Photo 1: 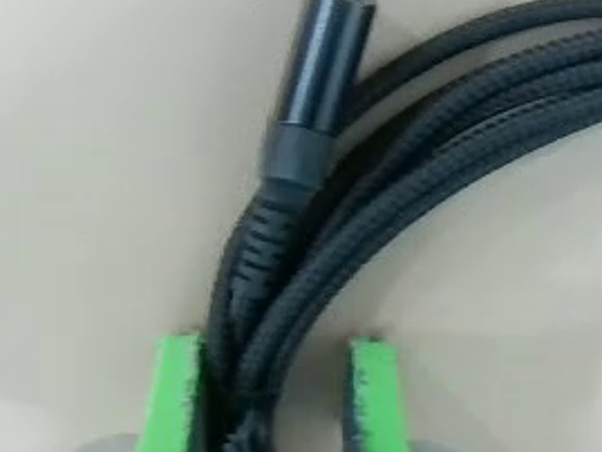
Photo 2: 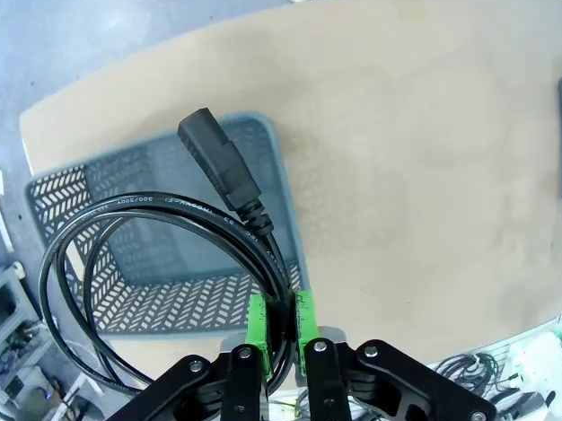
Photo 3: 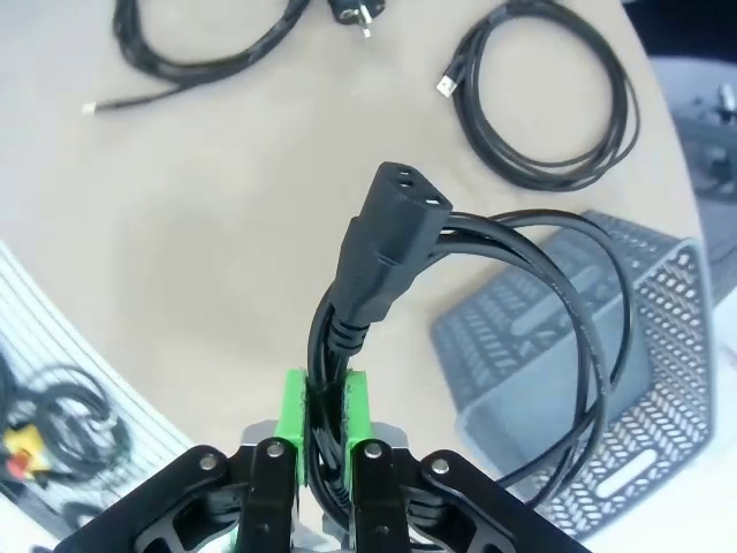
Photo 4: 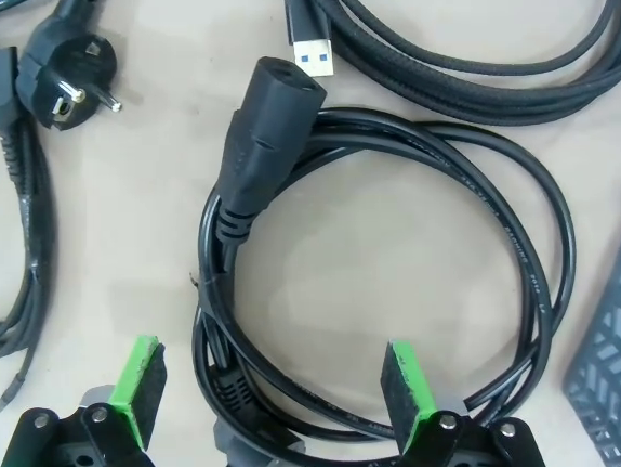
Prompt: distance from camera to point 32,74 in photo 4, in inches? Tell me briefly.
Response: 4.0 inches, roughly.

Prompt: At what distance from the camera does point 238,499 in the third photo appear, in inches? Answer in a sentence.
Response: Point 238,499 in the third photo sits about 3.6 inches away.

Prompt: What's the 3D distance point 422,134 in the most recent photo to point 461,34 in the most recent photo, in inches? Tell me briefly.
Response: approx 1.8 inches

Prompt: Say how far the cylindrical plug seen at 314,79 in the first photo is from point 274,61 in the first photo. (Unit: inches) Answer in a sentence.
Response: It comes to 0.6 inches.

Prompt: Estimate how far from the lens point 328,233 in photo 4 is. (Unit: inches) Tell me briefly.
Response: 5.9 inches or so.

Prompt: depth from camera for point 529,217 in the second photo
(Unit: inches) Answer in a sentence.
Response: It's about 15.8 inches away.

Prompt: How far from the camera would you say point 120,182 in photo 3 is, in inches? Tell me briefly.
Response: Estimated at 11.4 inches.

